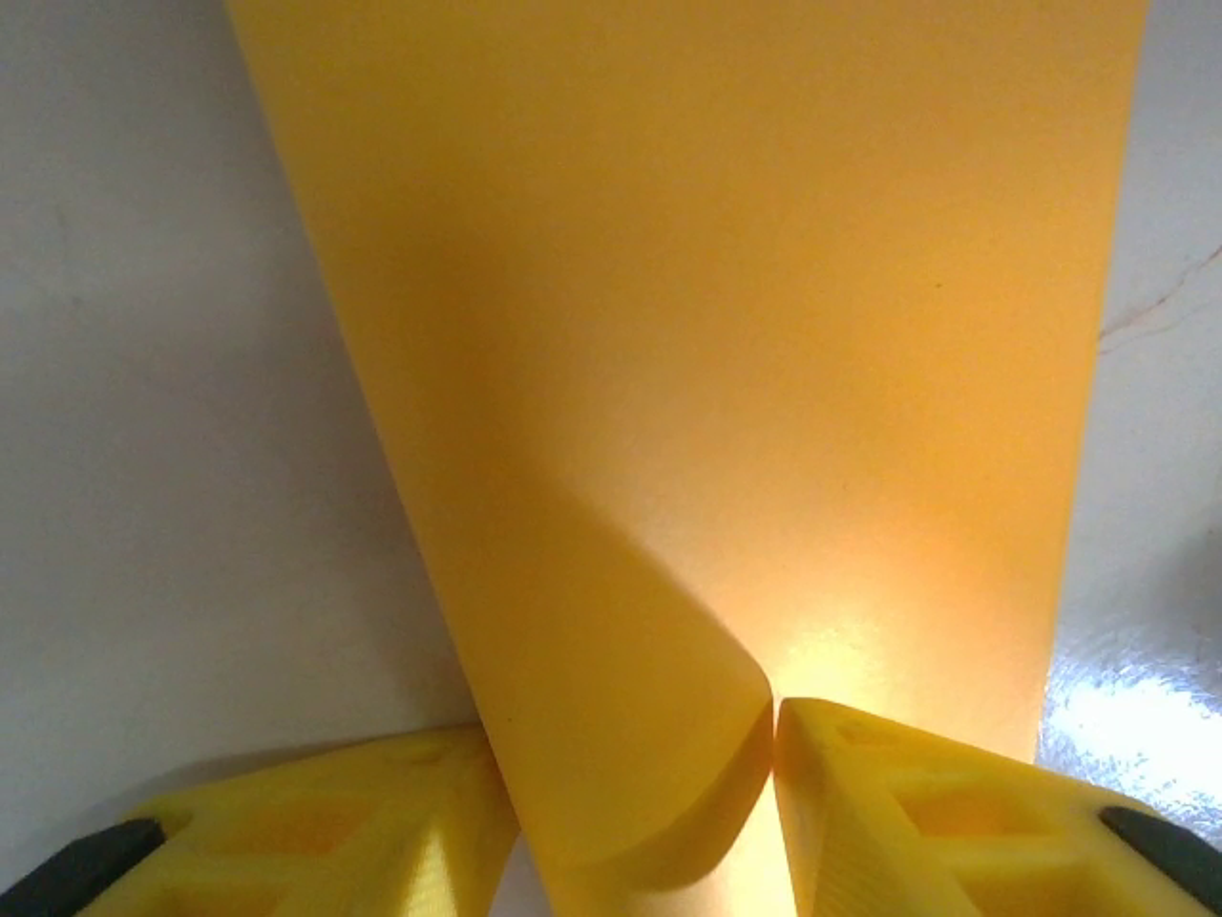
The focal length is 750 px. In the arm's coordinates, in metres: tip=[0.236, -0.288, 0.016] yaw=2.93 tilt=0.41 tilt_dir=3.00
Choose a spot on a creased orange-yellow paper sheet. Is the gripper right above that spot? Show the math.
Creased orange-yellow paper sheet: at (718, 287)
Going straight down, the gripper lands at: (624, 737)
Offset right in the picture ≈ 0.010 m
Offset up in the picture ≈ 0.055 m
Picture right, in the arm's axes = (cos(yaw), sin(yaw)) = (cos(2.93), sin(2.93)) = (-0.978, 0.210)
Picture up, in the arm's axes = (-sin(yaw), cos(yaw)) = (-0.210, -0.978)
Move = offset right × picture right + offset up × picture up = 0.010 × (-0.978, 0.210) + 0.055 × (-0.210, -0.978) = (-0.021, -0.052) m
Goal = tip + move = (0.236, -0.288) + (-0.021, -0.052) = (0.215, -0.340) m
Length of the move = √((-0.021)² + (-0.052)²) = 0.056 m
Lined up (within 0.02 m)? 0.056 ≥ 0.02, so no
